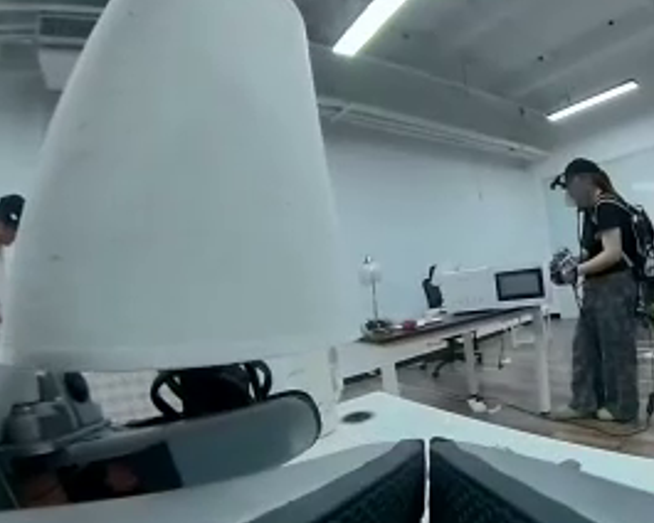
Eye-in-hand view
point (541, 114) camera range (centimetres): 396
range to point (433, 383) (centimetres): 306
point (489, 336) distance from viewpoint (centimetres): 402
